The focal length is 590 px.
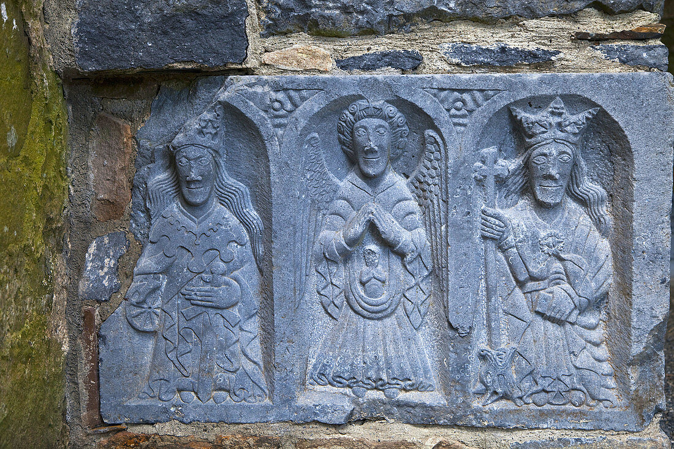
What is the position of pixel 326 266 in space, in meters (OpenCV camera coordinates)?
(-0.04, 0.17, 2.45)

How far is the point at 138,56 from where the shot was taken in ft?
7.45

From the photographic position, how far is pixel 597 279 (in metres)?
2.37

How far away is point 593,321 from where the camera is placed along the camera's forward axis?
240cm

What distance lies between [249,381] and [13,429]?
2.83ft

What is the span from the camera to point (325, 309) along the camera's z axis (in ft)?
8.09

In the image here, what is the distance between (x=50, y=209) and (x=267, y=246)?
0.87 m

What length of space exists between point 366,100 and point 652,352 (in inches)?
59.6

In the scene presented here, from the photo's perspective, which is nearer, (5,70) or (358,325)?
(5,70)

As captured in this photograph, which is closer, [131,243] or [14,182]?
[14,182]

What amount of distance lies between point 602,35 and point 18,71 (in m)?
2.18

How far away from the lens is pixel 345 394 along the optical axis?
2.45m

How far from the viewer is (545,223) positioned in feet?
7.90

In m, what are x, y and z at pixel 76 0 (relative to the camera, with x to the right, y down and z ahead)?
(-1.01, -0.87, 2.29)

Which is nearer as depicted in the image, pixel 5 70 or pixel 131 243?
pixel 5 70

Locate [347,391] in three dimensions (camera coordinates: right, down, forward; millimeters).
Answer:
(44, 689, 2447)

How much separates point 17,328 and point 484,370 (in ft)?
5.85

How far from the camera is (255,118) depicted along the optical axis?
2.31m

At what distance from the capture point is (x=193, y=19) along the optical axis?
7.45ft

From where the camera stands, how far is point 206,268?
8.02 feet

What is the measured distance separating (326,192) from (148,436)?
126cm
